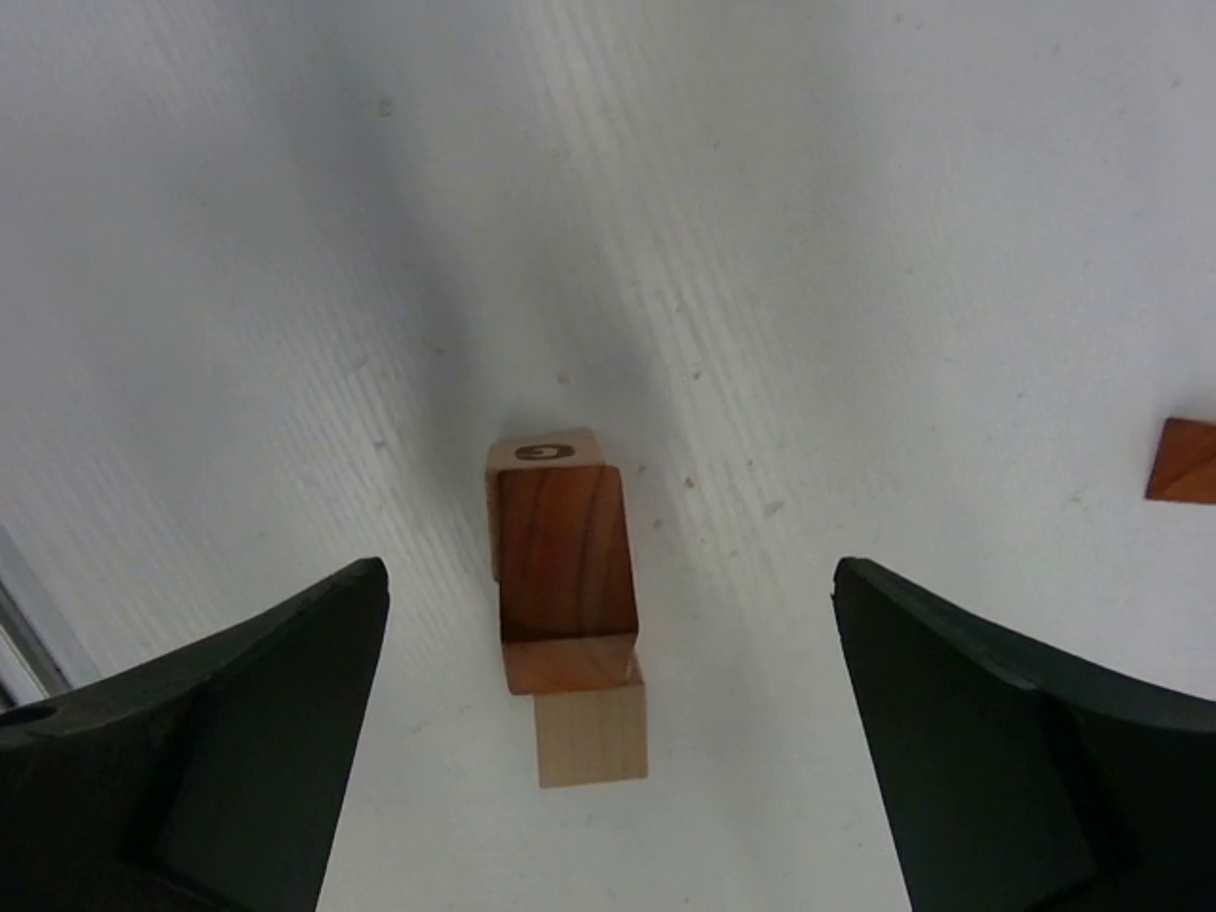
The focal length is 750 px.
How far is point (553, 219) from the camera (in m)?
0.206
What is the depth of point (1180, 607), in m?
0.263
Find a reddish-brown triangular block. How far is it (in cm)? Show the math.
Position in the image: (1184, 470)
Endpoints: (1180, 500), (1186, 420)
Apparent span = √((1186 - 1180)² + (500 - 420)²) = 80 px
Physical span ≈ 2.7 cm
Distance from the camera = focal length · physical span / apparent span = 750 · 2.7 / 80 = 25.3 cm
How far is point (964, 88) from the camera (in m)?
0.215
